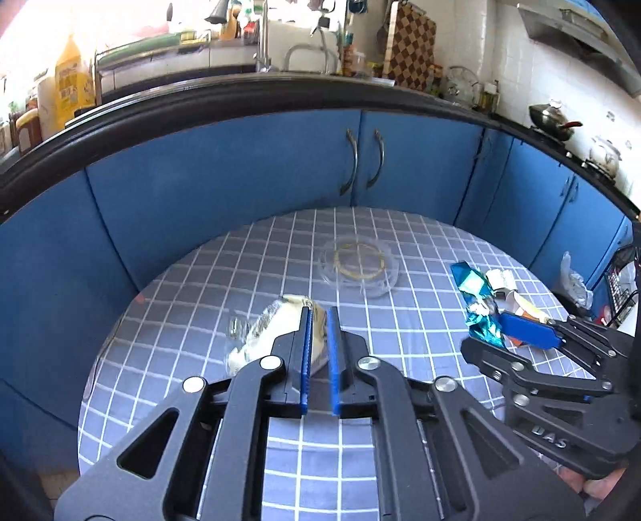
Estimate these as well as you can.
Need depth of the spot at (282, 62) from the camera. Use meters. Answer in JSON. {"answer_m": 0.581}
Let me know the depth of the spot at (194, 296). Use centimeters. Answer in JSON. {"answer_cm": 22.0}
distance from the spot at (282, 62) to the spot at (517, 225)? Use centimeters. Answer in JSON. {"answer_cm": 132.6}
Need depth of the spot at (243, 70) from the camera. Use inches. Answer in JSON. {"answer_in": 23.3}
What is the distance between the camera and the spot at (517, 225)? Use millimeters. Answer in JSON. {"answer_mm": 1007}
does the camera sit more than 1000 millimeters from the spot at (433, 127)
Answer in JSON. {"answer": false}
